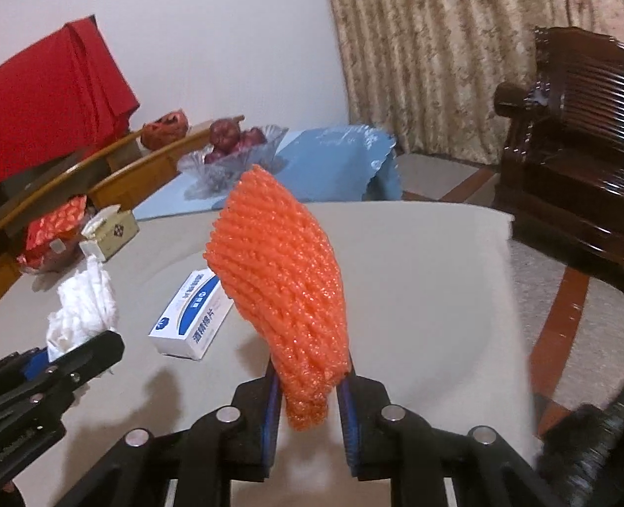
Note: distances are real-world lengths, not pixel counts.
- pixel (156, 352)–pixel (362, 184) distance: 63.7 centimetres
- nearest pick (pixel (433, 396), the tissue at (83, 307)): the tissue at (83, 307)
- pixel (201, 326) z distance from camera: 27.5 centimetres
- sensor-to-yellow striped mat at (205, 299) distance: not in this picture
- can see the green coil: no
